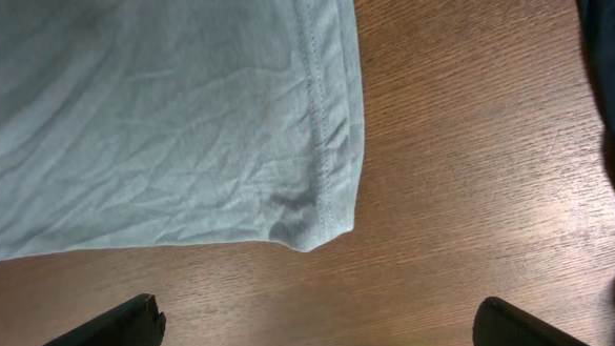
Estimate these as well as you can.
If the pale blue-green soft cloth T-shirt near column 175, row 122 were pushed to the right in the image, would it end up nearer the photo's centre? Yes.
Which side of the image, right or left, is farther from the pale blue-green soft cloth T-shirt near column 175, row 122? Right.
